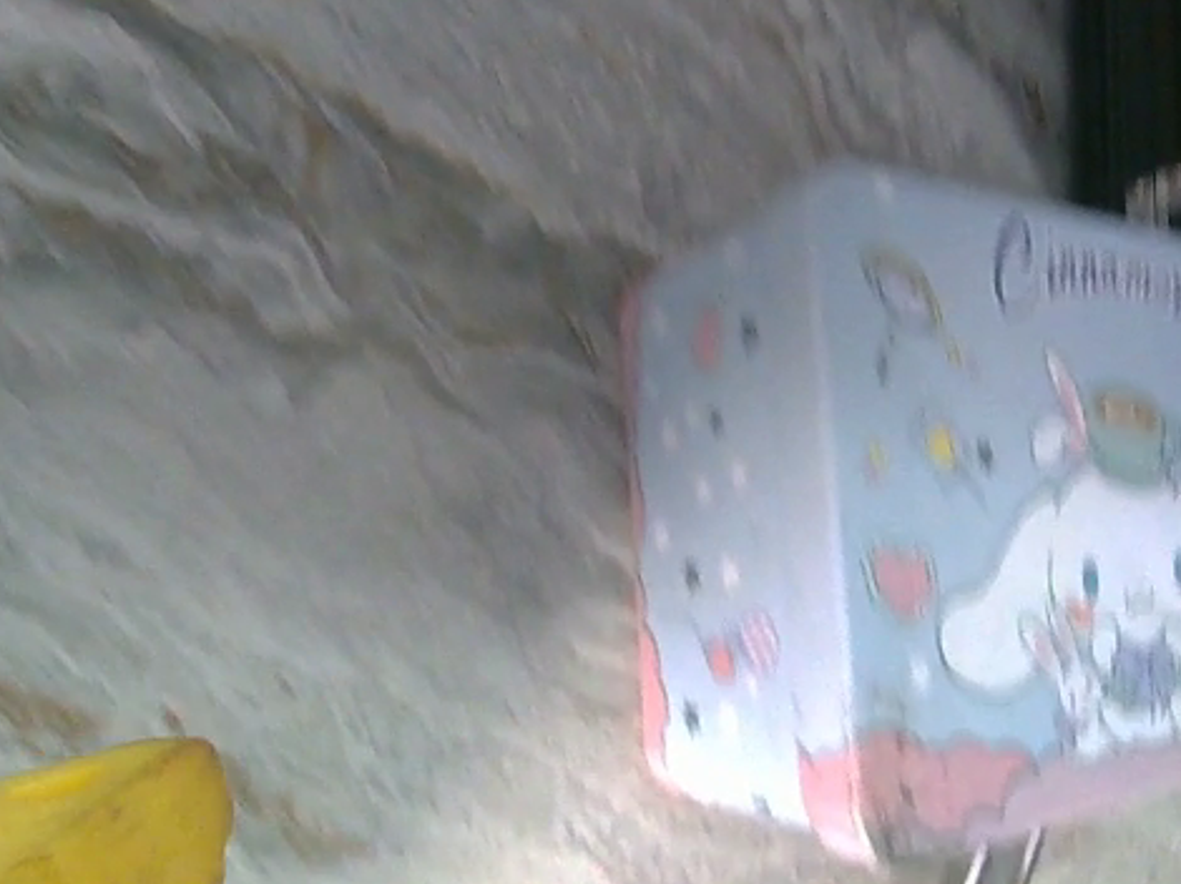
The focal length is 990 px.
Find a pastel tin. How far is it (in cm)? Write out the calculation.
Position in the image: (976, 513)
Opposite edges: (927, 179), (1003, 838)
Apparent span = sqrt((1003 - 927)**2 + (838 - 179)**2) = 663 px
Real span ~ 12.8 cm
Distance = focal length * real span / apparent span = 990 * 12.8 / 663 = 19.1 cm
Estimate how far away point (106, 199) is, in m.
0.18
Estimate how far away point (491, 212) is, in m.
0.23
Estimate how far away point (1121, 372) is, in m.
0.23
